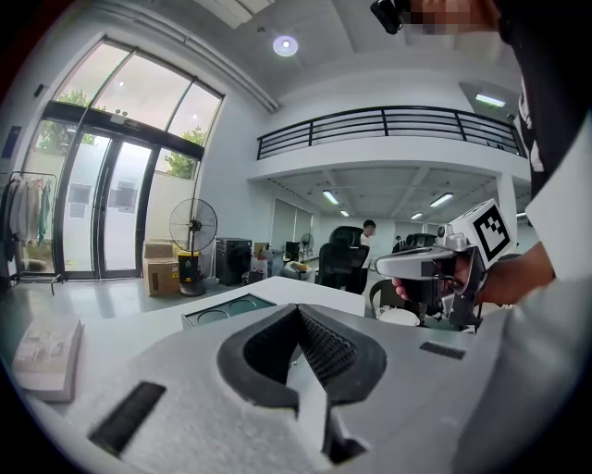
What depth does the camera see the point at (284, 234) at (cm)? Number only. 533.5
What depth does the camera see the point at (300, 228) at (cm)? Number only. 639.6
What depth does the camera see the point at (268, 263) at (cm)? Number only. 384.7
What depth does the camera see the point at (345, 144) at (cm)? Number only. 225.2
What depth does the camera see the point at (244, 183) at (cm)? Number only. 345.1
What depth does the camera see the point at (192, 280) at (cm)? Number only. 207.5
